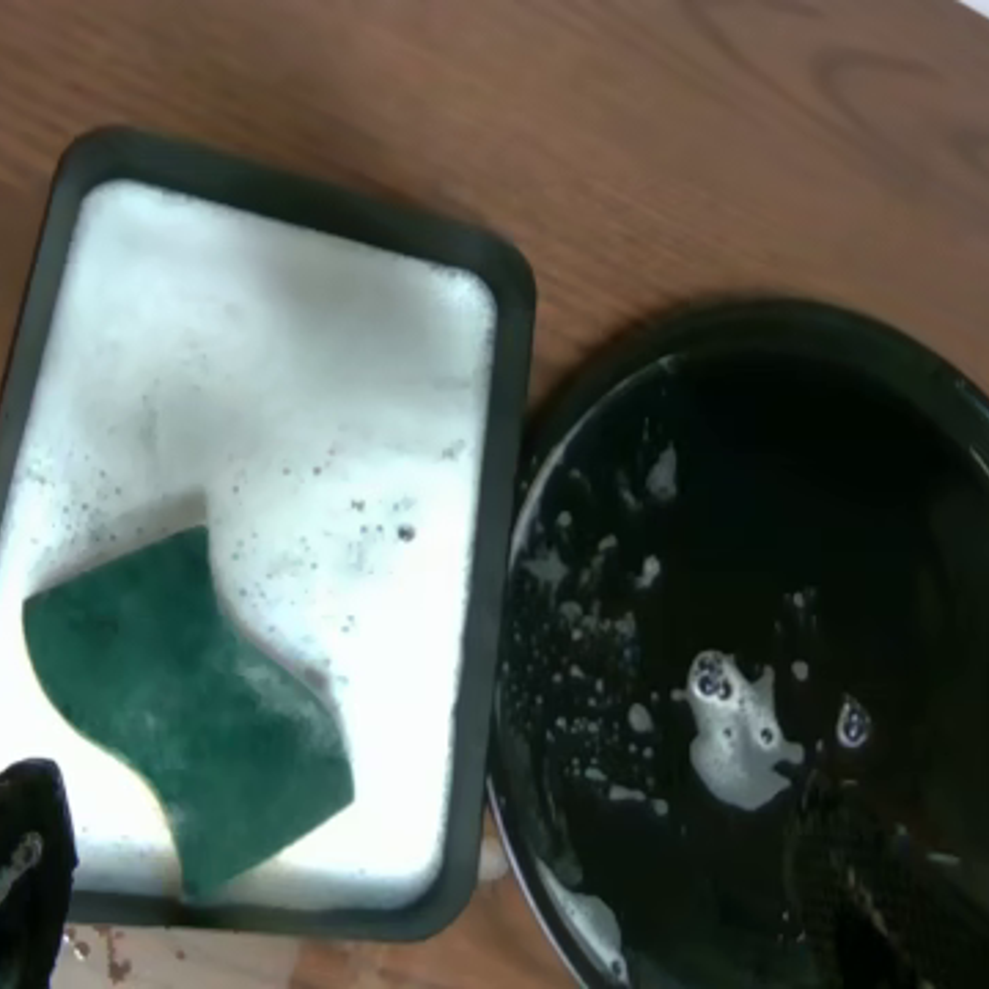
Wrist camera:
**Question:** Find: distance between gripper tips and the wavy-edged coarse green sponge. Give it in centimeters. Tell me briefly.
**Answer:** From the fingertips, the distance to the wavy-edged coarse green sponge comes to 22.5 cm.

